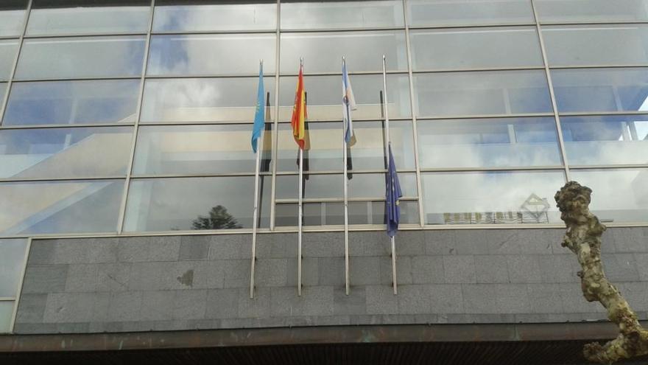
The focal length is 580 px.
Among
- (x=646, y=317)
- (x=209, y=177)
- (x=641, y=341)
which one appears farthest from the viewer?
(x=209, y=177)

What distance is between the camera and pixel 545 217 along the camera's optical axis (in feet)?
38.9

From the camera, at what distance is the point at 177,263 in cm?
1159

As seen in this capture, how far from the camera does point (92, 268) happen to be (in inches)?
456

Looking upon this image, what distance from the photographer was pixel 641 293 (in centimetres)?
1096

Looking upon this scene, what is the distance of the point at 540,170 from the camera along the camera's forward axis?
12.4 m

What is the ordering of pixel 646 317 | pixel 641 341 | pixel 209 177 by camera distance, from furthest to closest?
pixel 209 177 → pixel 646 317 → pixel 641 341

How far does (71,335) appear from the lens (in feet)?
35.7

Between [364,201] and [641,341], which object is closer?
[641,341]

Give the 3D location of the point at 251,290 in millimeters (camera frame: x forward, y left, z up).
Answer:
(11117, 1401, -2091)

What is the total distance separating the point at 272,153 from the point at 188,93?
2.70 meters

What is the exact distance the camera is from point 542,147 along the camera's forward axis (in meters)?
12.7

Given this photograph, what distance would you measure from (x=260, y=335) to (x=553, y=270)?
579cm

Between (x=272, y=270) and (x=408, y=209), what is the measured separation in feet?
10.2

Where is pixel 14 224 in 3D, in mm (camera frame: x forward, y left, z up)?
(12273, 6603, -895)

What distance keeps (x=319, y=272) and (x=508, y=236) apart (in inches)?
153

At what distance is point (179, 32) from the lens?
14383 millimetres

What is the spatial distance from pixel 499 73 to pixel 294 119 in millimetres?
5103

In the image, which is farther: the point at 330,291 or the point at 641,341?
the point at 330,291

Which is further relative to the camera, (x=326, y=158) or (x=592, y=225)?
(x=326, y=158)

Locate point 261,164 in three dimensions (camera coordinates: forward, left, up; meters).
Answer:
(12.64, 1.37, 0.39)

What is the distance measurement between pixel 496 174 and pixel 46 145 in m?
10.1

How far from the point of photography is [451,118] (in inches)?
515
